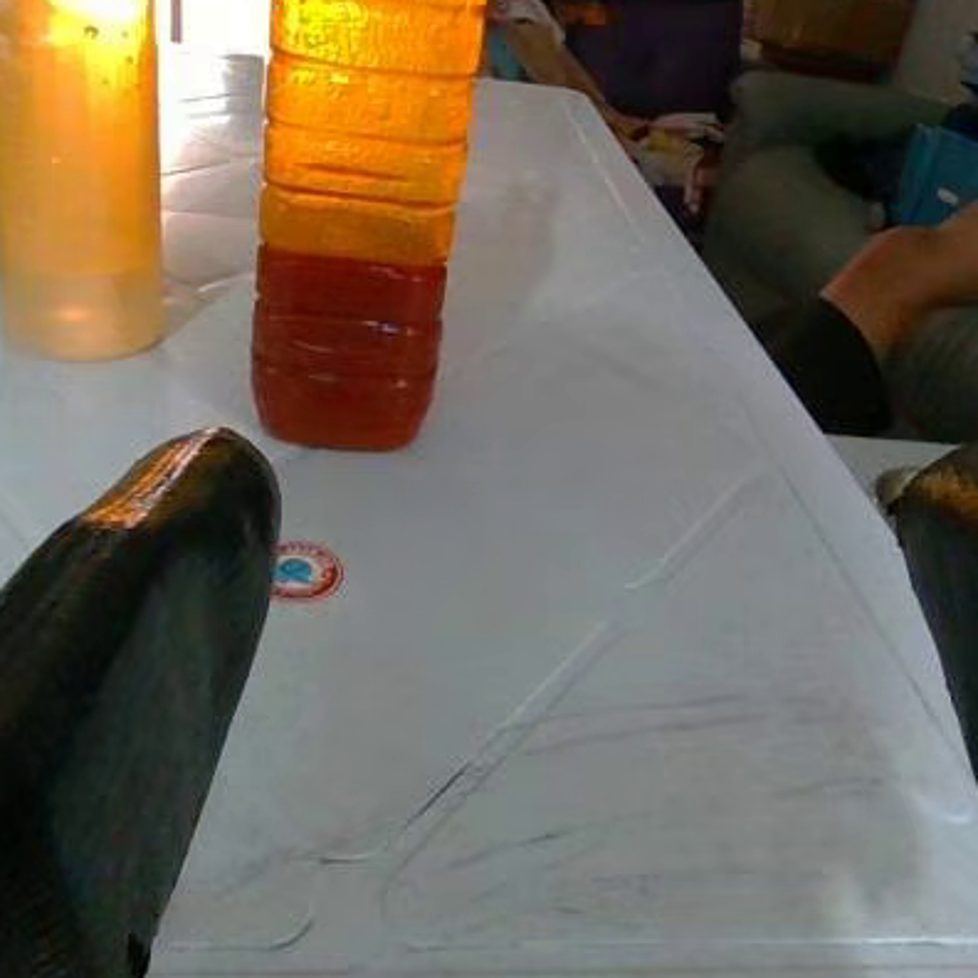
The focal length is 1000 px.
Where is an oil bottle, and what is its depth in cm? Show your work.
Pixel: (364, 146)
Edges: (266, 142), (468, 151)
Apparent size = √((468 − 266)² + (151 − 142)²) = 202 px
True size ≈ 5.2 cm
Depth = focal length × true size / apparent size = 1000 × 5.2 / 202 = 25.7 cm
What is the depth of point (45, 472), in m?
0.260
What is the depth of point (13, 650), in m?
0.062
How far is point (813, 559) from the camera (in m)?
0.277
